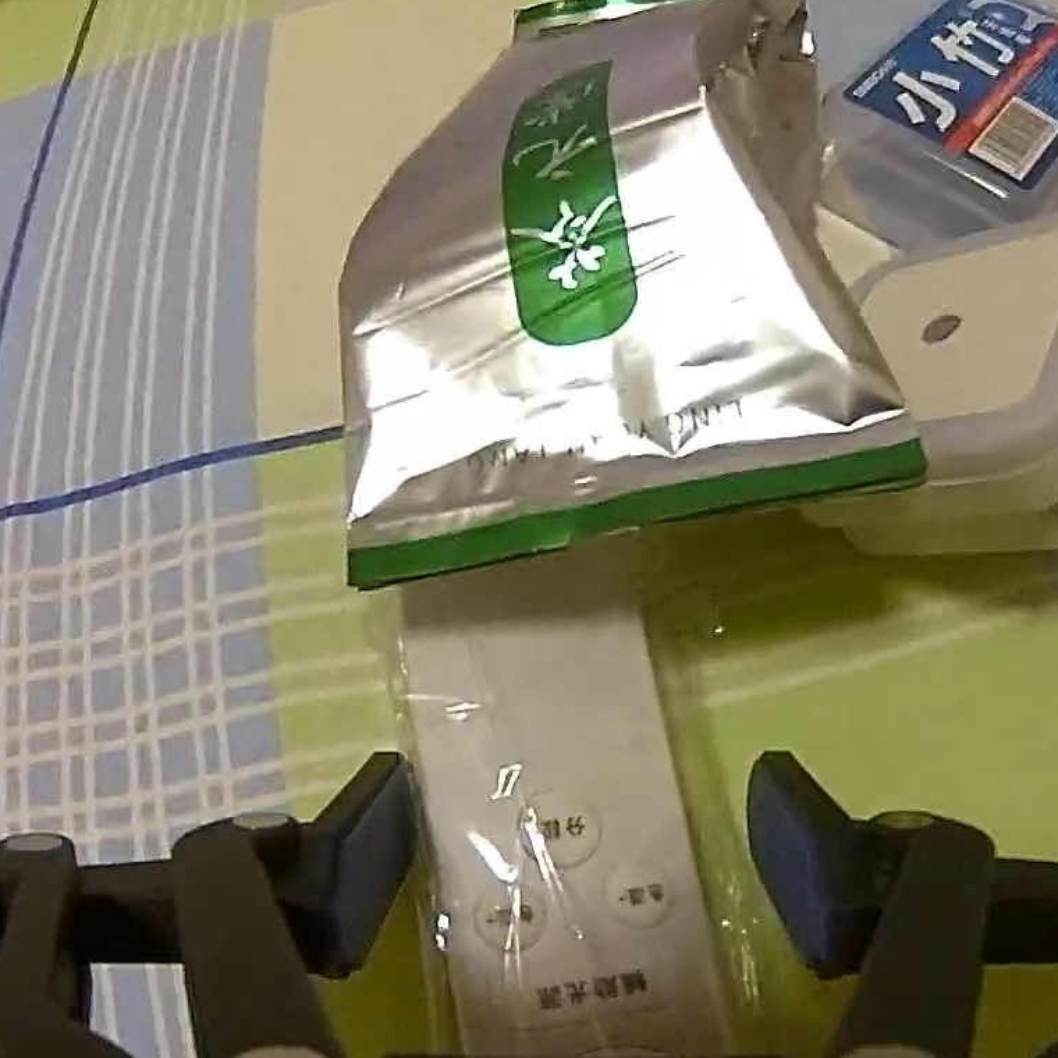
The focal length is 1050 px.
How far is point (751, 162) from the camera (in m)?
0.16
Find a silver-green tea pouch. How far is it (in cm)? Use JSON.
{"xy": [610, 293], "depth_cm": 15.2}
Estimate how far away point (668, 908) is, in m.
0.13
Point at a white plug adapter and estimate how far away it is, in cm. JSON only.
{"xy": [1000, 362], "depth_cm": 16.1}
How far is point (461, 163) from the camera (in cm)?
17.3
